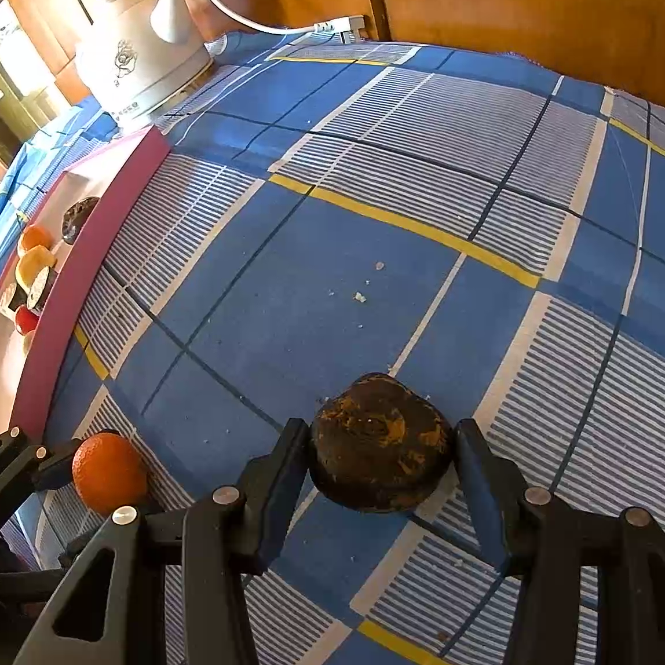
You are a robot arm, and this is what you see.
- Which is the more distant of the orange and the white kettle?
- The white kettle, by depth.
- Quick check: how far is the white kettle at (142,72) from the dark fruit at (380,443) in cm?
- Close to 42.6 centimeters.
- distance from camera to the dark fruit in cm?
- I'd say 10.5 centimeters.
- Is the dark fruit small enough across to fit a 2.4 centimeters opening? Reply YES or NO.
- NO.
